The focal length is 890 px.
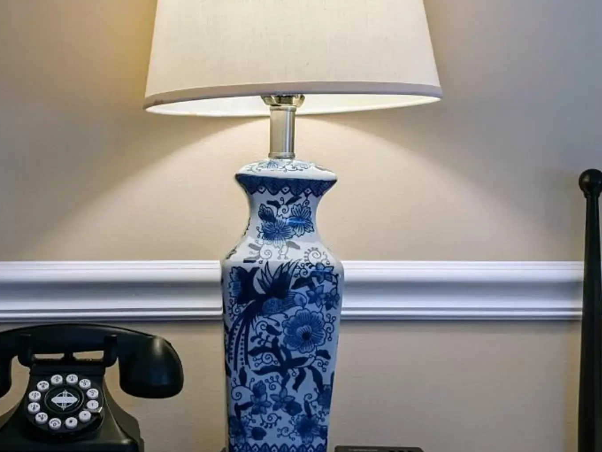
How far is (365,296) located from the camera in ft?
4.13

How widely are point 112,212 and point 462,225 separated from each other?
49 cm

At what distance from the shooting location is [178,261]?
1.24m

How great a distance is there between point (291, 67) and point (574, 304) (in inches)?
24.3

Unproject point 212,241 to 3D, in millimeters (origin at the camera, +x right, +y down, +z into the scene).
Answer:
(-124, 21, 1242)

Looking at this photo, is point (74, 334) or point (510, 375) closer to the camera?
point (74, 334)

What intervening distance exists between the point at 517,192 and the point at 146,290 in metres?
0.54

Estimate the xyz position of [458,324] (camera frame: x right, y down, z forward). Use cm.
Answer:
(22, 14, 129)

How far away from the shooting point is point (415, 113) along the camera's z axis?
1248 millimetres

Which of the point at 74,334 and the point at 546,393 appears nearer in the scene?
the point at 74,334

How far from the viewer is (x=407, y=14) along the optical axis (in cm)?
96

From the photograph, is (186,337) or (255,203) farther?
(186,337)

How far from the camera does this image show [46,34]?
1199mm

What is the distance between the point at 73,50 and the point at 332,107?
1.21 feet

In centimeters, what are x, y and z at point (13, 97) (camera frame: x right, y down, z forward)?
(-40, -18, 120)

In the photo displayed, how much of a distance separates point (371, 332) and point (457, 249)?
169mm

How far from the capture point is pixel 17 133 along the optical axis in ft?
3.96

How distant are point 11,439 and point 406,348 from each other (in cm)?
56

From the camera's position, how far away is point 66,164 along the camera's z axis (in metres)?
1.22

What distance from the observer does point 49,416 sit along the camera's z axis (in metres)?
1.01

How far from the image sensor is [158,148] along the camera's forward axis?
1.23m
